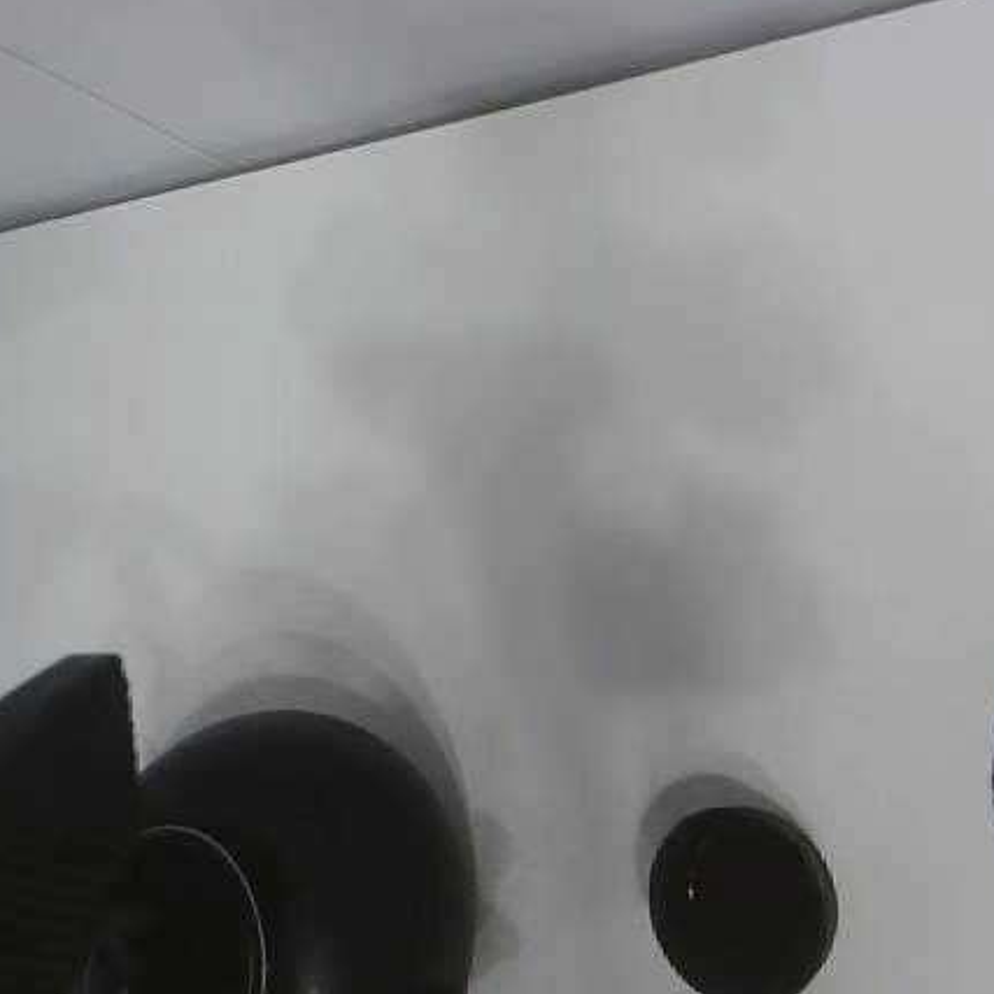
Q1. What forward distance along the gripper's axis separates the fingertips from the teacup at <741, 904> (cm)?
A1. 15.6 cm

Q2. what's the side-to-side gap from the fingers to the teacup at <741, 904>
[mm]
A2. right 60 mm

